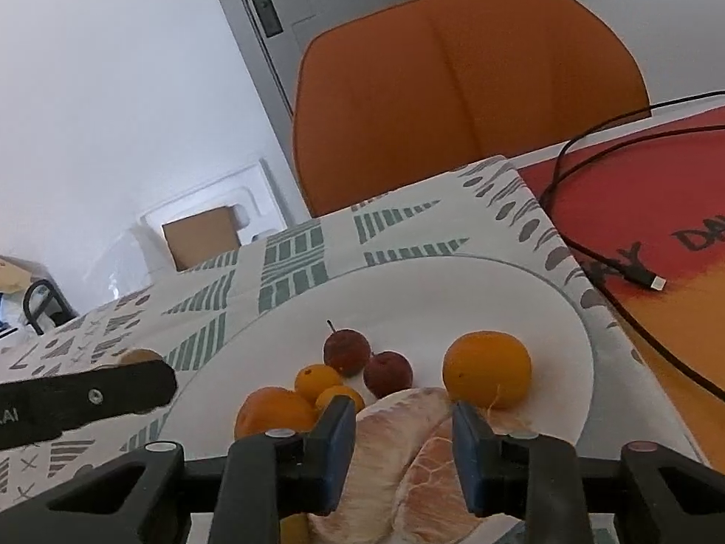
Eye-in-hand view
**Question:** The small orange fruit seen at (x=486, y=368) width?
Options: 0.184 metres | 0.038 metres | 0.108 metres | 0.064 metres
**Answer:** 0.038 metres

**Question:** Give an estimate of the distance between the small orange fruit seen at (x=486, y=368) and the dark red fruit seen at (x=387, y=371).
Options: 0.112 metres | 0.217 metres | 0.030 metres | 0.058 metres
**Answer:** 0.058 metres

